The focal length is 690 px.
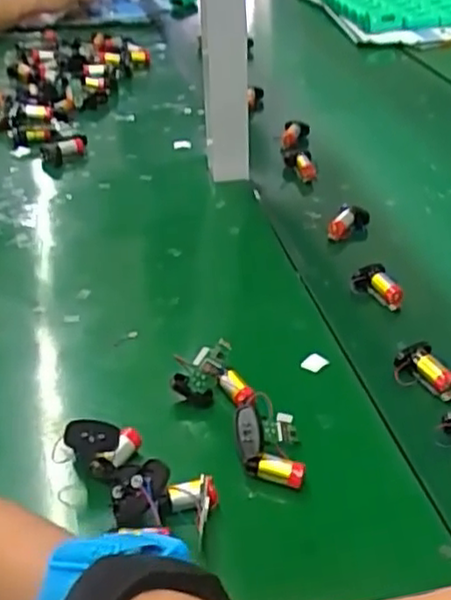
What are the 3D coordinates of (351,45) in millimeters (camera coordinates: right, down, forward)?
(234, -474, 1259)

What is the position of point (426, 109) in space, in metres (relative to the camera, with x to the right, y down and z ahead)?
(0.311, -0.295, 1.044)

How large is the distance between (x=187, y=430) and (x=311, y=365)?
10.7cm

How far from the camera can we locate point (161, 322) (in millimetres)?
583

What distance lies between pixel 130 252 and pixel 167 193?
12.2 cm

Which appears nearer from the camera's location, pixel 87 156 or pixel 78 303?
pixel 78 303

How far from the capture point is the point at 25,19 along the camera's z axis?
1.189 meters

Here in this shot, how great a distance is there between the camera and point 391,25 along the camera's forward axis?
4.199 ft

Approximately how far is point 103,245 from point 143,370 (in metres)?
0.184

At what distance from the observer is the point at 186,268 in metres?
0.657

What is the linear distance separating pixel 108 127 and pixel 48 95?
10.6 cm

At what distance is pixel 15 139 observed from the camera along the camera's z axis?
2.767 feet

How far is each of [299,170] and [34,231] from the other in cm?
31.1

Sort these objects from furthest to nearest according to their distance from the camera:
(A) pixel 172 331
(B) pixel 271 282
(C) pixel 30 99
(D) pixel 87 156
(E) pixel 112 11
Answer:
1. (E) pixel 112 11
2. (C) pixel 30 99
3. (D) pixel 87 156
4. (B) pixel 271 282
5. (A) pixel 172 331

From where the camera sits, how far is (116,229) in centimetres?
69.6

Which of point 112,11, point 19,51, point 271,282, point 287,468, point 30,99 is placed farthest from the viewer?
point 112,11

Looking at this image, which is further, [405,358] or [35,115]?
[35,115]

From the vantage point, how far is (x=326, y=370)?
1.746 feet

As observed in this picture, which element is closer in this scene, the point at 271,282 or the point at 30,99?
the point at 271,282

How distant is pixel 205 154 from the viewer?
0.829m

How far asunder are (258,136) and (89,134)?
0.263 metres

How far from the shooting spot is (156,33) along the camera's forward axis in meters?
1.251

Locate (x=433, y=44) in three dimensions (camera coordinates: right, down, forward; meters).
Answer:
(0.371, -0.459, 1.204)
